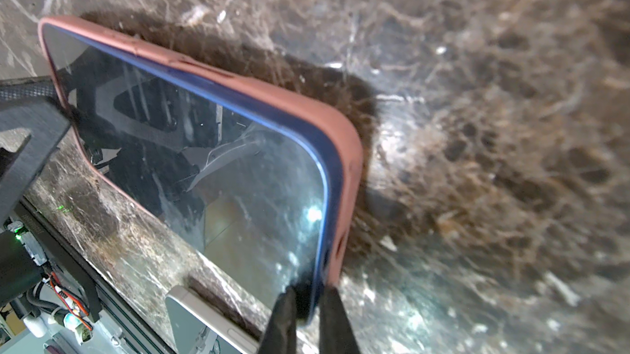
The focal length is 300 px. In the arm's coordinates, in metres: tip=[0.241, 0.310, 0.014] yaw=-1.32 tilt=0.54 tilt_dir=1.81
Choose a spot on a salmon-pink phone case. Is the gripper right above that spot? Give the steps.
Salmon-pink phone case: at (316, 113)
Spot straight below the gripper: (305, 304)
Offset right in the image: about -0.001 m
Offset up in the image: about 0.057 m
Image right, in the arm's axes = (cos(yaw), sin(yaw)) = (cos(-1.32), sin(-1.32)) = (0.248, -0.969)
Image up, in the arm's axes = (-sin(yaw), cos(yaw)) = (0.969, 0.248)
Move = offset right * image right + offset up * image up = -0.001 * (0.248, -0.969) + 0.057 * (0.969, 0.248) = (0.055, 0.015) m
Target = tip + move = (0.241, 0.310) + (0.055, 0.015) = (0.296, 0.325) m
Distance to move = sqrt(0.055^2 + 0.015^2) = 0.057 m
Lined up (within 0.02 m)? 0.057 >= 0.02, so no
